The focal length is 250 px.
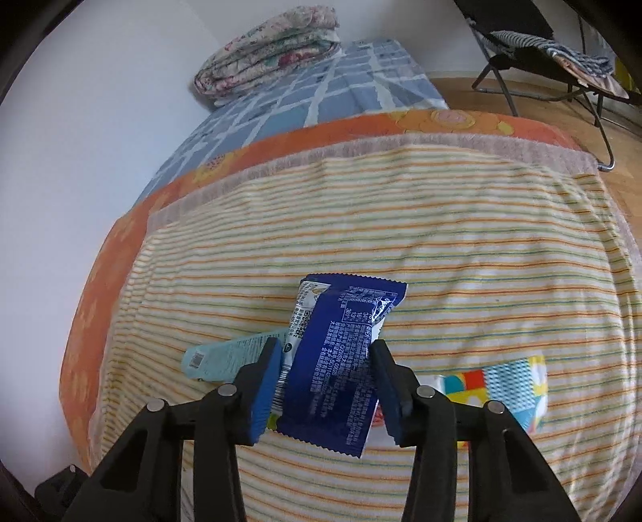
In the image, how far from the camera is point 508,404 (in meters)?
0.084

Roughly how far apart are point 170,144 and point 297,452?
46.71 inches

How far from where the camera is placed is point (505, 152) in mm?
165

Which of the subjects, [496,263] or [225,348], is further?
[225,348]

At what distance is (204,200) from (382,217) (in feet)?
0.779

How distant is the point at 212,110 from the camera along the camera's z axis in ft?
3.319

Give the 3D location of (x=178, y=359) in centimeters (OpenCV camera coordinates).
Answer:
(-12.4, 6.9, 17.9)

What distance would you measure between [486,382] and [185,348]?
0.712ft

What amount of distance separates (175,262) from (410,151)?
0.274 metres

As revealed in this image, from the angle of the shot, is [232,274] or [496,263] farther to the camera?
[232,274]

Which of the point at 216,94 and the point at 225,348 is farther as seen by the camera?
the point at 216,94

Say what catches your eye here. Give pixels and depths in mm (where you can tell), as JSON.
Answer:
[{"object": "orange blanket", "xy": [104, 257]}, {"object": "folded quilt", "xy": [269, 48]}, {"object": "blue wrapper", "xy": [341, 361], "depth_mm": 112}, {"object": "chair", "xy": [515, 17]}]

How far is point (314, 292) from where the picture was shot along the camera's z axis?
5.50 inches

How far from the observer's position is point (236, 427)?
0.064 meters

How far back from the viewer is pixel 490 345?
11.0 cm

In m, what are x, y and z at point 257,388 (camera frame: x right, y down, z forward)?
(-0.023, 0.039, 0.079)

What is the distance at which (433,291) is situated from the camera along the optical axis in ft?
0.449

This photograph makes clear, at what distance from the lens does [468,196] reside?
0.516 ft
